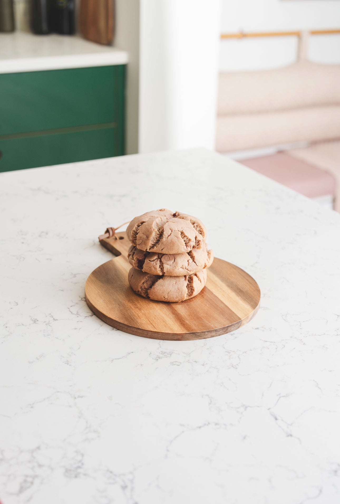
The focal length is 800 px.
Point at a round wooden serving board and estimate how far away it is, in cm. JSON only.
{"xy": [165, 317], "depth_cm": 85.2}
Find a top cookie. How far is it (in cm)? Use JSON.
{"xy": [166, 232], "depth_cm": 85.4}
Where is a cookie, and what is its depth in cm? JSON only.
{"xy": [170, 261], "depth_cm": 85.9}
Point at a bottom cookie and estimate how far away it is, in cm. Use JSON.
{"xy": [166, 285], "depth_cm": 86.8}
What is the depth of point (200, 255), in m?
0.870
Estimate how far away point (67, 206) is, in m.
1.122
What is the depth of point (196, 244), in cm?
86.8
